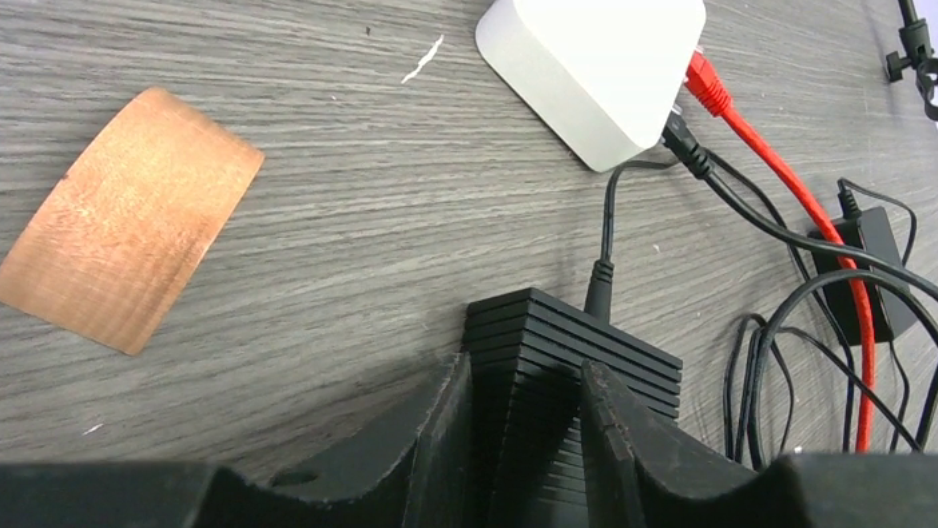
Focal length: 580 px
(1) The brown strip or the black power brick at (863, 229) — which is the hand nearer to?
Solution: Among the brown strip and the black power brick at (863, 229), the end effector's fingertips are closer to the brown strip.
